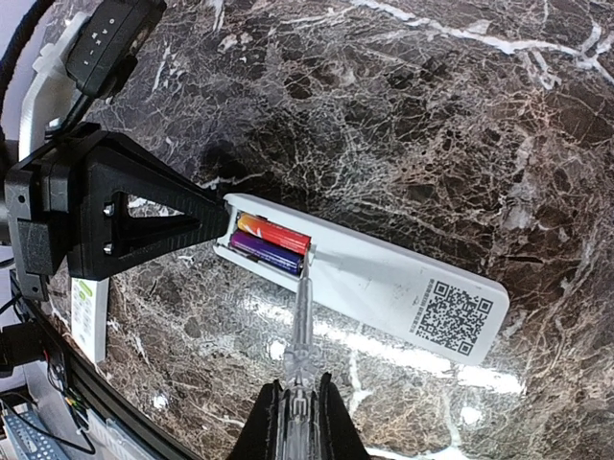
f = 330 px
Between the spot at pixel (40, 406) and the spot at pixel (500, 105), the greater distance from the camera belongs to the spot at pixel (40, 406).
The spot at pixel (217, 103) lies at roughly 20 cm from the camera.
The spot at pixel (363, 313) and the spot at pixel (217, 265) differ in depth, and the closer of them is the spot at pixel (363, 313).
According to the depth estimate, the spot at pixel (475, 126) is 13 cm from the camera.
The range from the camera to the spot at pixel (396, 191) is 15 cm.
